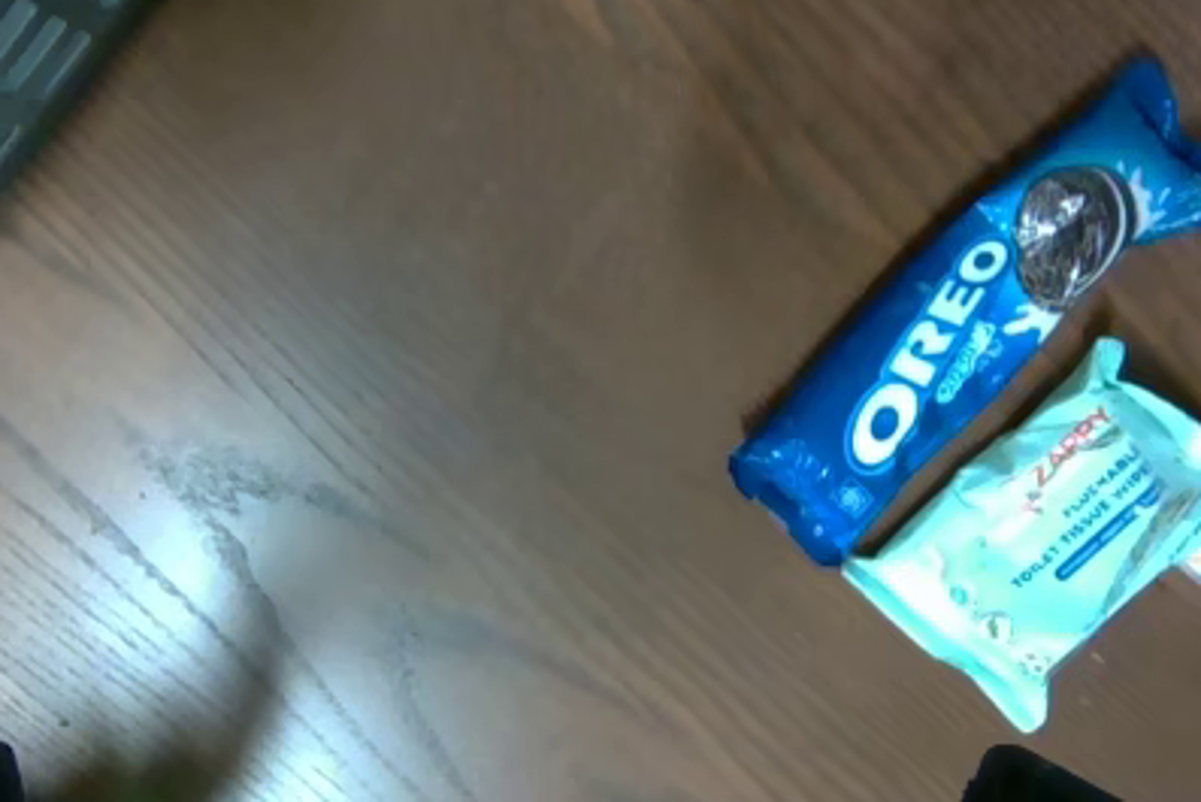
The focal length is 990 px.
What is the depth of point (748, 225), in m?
0.352
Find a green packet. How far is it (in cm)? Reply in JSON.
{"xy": [1105, 491], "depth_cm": 32.3}
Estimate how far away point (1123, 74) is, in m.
0.341
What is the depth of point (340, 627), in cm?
37.6
